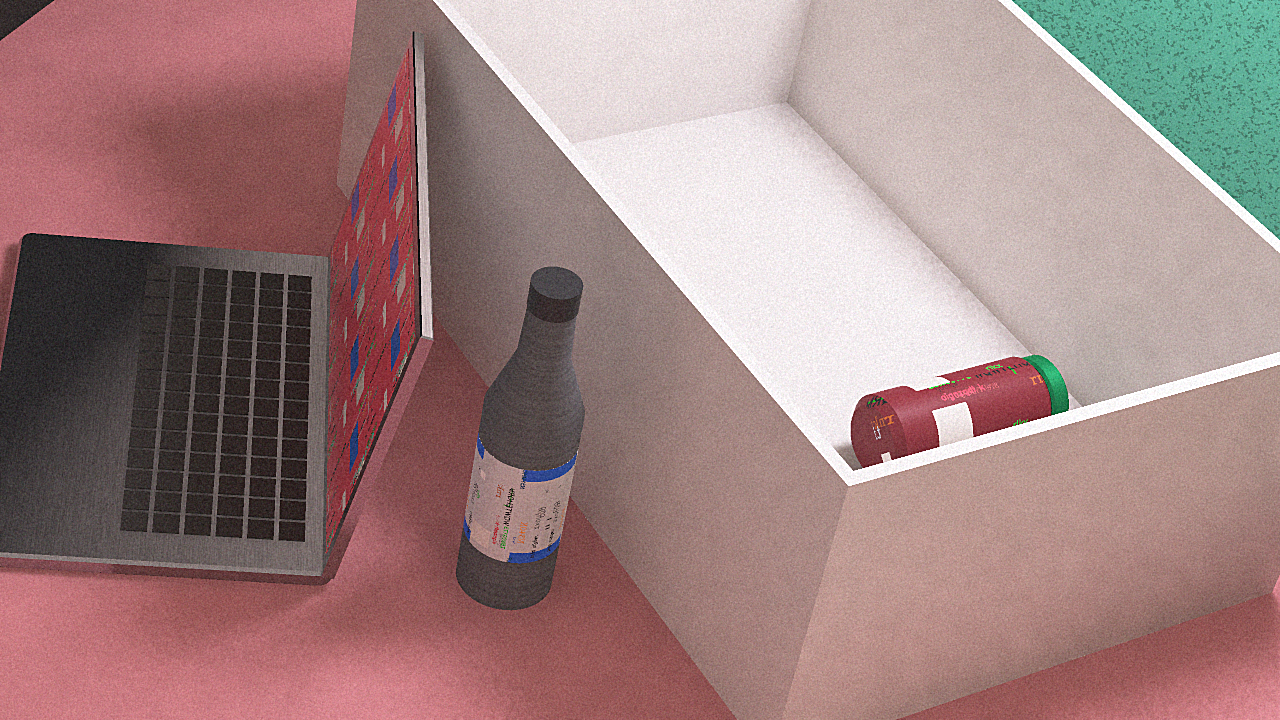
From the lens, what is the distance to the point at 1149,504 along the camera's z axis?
61.77 inches

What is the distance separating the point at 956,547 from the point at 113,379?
1.842ft

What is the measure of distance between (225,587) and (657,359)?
0.294 metres

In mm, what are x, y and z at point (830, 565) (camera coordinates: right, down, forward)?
(105, 113, 1433)

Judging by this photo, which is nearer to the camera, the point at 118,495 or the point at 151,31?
the point at 118,495

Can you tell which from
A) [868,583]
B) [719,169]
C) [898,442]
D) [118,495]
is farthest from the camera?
[719,169]

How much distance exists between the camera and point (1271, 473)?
5.320 feet

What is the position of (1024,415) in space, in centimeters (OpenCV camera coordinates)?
(25.7, 3.7, 174.6)

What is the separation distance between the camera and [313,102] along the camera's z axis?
6.494ft

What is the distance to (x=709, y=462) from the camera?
1.518 m

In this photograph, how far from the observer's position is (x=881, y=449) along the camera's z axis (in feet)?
5.626

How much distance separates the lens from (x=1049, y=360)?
186.0 centimetres

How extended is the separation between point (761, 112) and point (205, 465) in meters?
0.627

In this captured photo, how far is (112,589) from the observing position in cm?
155.2

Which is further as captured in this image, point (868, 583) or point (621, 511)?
point (621, 511)

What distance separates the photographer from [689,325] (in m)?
1.505

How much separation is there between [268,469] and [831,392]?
1.329 ft
